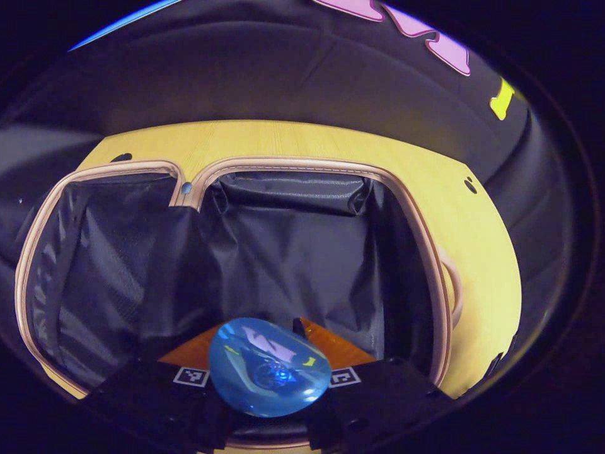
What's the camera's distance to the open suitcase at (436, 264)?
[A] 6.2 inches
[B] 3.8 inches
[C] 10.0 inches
A
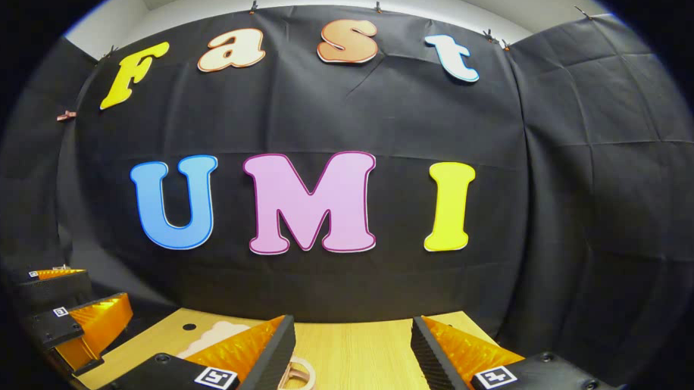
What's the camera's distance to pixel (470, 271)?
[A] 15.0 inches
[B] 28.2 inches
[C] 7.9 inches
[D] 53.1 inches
B
